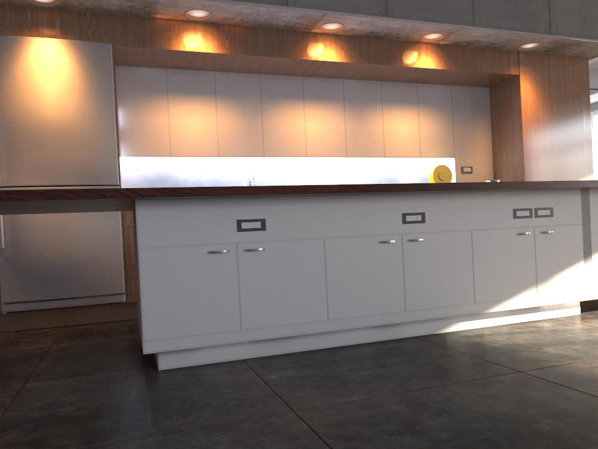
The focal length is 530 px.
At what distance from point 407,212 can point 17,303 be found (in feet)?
10.8

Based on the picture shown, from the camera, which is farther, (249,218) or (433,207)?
(433,207)

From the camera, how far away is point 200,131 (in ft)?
18.2

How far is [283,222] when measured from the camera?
3.02 m

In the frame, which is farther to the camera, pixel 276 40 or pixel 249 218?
pixel 276 40

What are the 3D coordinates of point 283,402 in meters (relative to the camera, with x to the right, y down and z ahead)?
(-0.06, 0.73, 2.17)

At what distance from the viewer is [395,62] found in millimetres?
5669

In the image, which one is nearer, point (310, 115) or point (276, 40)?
point (276, 40)

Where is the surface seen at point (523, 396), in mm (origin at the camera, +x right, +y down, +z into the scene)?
(894, 684, 2053)

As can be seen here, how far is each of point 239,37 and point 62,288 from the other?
9.18 ft

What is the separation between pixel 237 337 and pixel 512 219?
1990 mm

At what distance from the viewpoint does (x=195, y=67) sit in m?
5.46

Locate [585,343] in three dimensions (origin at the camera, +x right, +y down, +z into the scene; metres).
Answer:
(1.61, 0.66, 2.87)

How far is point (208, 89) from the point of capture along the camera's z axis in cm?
559

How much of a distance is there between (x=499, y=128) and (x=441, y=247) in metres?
3.82

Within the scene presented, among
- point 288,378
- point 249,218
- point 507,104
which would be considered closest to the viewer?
point 288,378

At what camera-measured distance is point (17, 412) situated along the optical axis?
7.45 ft

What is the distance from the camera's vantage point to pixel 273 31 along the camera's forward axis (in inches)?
207

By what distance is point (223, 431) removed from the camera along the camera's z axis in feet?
6.17

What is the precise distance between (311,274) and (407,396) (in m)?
1.07

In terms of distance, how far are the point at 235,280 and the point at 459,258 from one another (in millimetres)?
1463

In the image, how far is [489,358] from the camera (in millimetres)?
2666

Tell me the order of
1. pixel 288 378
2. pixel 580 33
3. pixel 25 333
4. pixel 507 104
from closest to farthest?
pixel 288 378 → pixel 25 333 → pixel 580 33 → pixel 507 104
